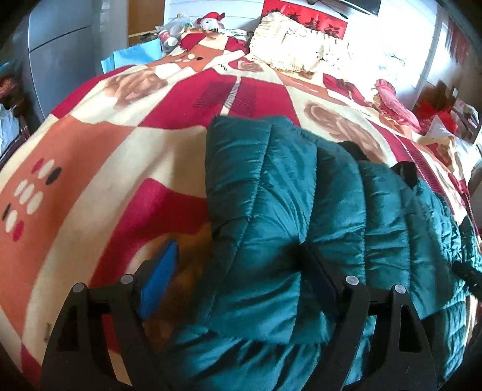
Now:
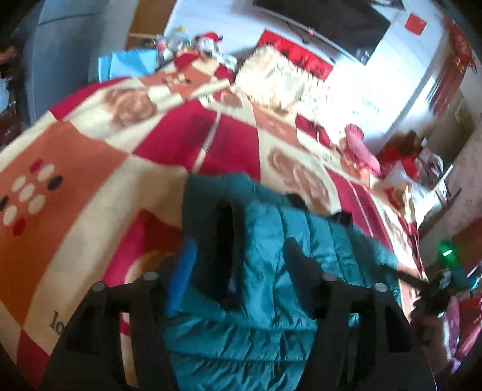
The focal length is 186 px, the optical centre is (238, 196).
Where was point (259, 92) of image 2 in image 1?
[278, 58]
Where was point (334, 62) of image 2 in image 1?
[346, 17]
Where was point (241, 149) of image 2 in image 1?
[272, 104]
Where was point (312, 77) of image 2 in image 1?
[329, 36]
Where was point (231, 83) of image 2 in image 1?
[246, 53]
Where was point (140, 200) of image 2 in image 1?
[147, 170]
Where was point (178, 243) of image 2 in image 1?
[200, 219]
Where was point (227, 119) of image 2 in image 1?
[249, 80]
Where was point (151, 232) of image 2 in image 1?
[160, 209]
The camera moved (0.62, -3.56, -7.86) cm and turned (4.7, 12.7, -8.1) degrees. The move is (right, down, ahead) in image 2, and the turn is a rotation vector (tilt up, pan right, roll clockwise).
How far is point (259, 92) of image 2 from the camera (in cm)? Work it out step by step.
Same point in image 1: (278, 58)
Lens distortion: too large to triangulate
Depth by eye: about 82.4 cm
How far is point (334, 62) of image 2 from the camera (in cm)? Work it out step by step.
Same point in image 1: (346, 17)
Lens distortion: too large to triangulate
Depth by eye: about 80.4 cm
